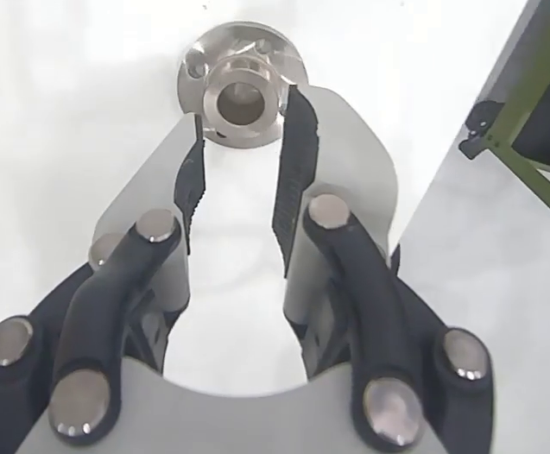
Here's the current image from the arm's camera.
1. Estimate how far from the lens the spot at pixel (395, 183) is. Use millimeters. No need to be exact.
97
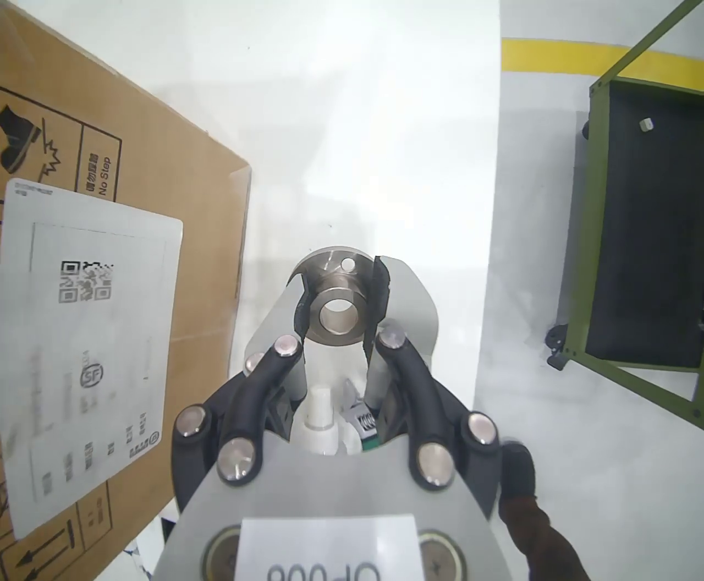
2. Estimate how far from the lens the spot at pixel (563, 288) is. Use millimeters. No need to be exact.
693
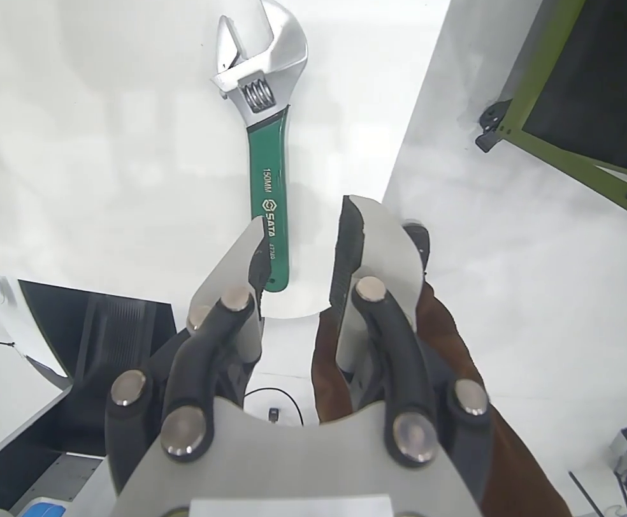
3. Estimate how far from the lens the spot at pixel (174, 65) is. Use millimeters. No need to be exact.
125
